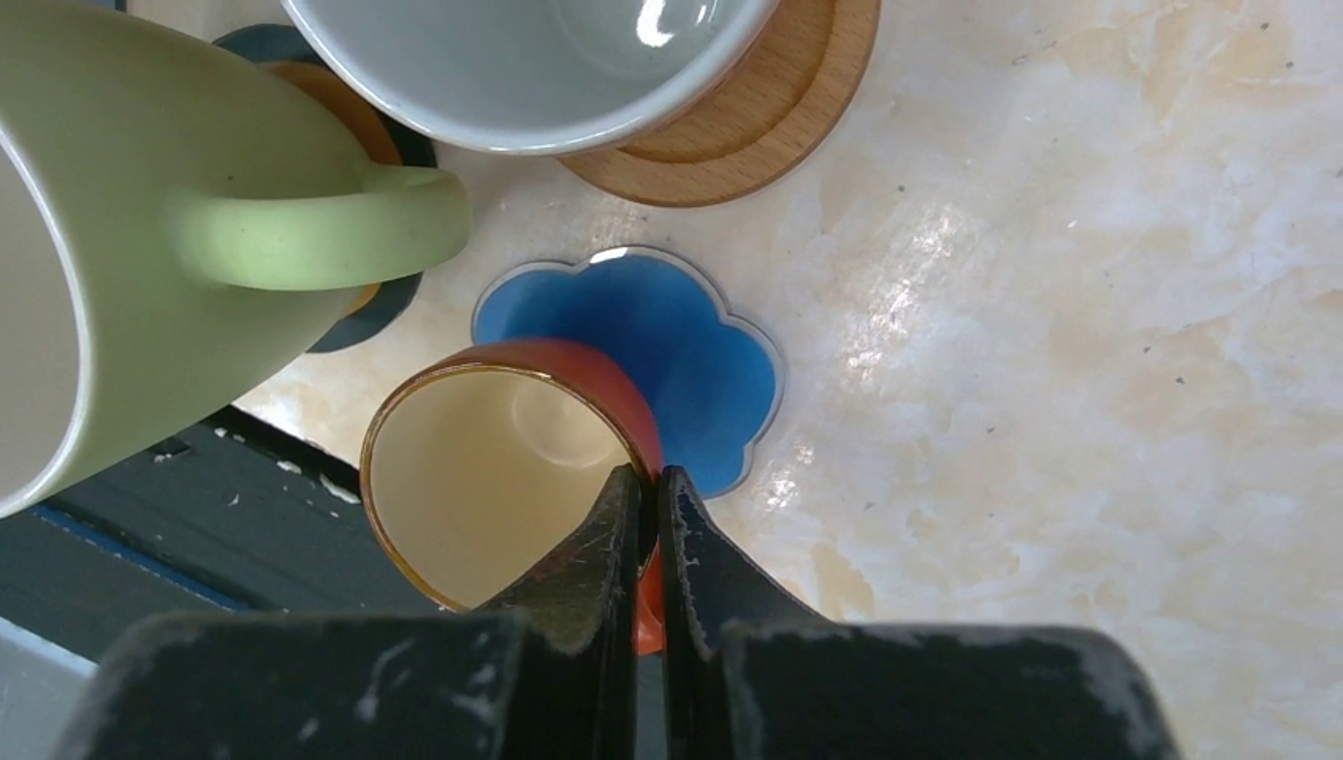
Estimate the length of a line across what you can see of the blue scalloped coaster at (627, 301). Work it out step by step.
True size ≈ 8.0 cm
Opposite edges: (524, 264), (767, 426)
Size in pixels = √((767 - 524)² + (426 - 264)²) = 292 px
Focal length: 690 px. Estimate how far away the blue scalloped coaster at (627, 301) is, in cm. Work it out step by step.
Distance from the camera = focal length × true size / size in pixels = 690 × 8.0 / 292 = 18.9 cm
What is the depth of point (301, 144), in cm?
13.6
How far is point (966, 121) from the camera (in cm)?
16.2
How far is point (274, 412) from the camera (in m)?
0.212
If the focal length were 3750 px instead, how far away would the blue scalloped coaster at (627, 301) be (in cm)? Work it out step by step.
Distance from the camera = focal length × true size / size in pixels = 3750 × 8.0 / 292 = 102.7 cm
